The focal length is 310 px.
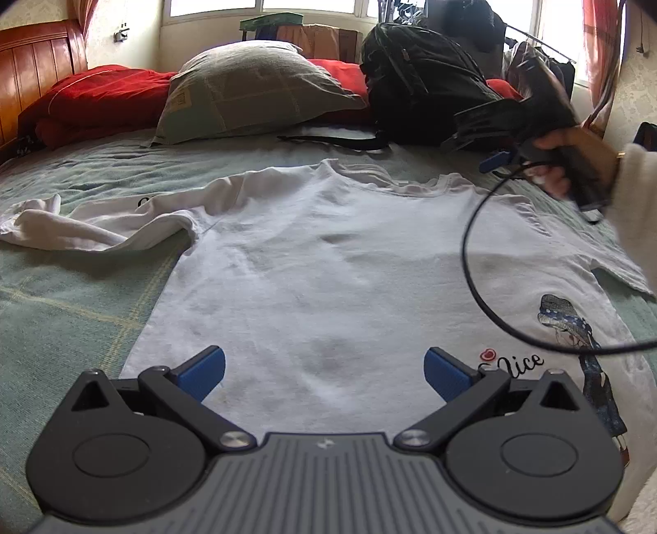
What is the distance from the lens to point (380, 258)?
261 millimetres

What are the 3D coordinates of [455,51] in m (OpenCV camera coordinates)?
(0.327, -0.571, 0.565)

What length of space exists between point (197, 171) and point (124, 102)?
486 millimetres

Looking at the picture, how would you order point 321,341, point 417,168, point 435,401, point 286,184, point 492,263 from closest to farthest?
1. point 435,401
2. point 321,341
3. point 492,263
4. point 286,184
5. point 417,168

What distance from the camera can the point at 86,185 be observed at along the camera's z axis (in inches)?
14.17

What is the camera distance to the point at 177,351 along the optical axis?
0.171 metres

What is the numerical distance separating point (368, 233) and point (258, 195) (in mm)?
130

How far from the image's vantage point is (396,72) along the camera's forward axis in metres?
0.517

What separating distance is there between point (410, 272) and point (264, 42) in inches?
33.89

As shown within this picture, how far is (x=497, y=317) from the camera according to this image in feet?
0.720

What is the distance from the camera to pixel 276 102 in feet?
1.800

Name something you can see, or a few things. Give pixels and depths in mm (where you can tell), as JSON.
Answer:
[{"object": "black cable", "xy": [474, 289]}, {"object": "white T-shirt", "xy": [328, 262], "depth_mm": 252}, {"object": "black backpack", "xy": [422, 90], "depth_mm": 482}, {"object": "grey pillow", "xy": [255, 99], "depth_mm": 541}]

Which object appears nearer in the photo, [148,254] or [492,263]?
[148,254]

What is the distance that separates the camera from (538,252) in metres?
0.301

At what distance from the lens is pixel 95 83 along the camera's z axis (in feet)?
1.997

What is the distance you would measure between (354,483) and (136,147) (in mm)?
690

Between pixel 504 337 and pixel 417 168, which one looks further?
pixel 417 168

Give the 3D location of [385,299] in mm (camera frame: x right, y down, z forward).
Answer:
(45, 16, 226)
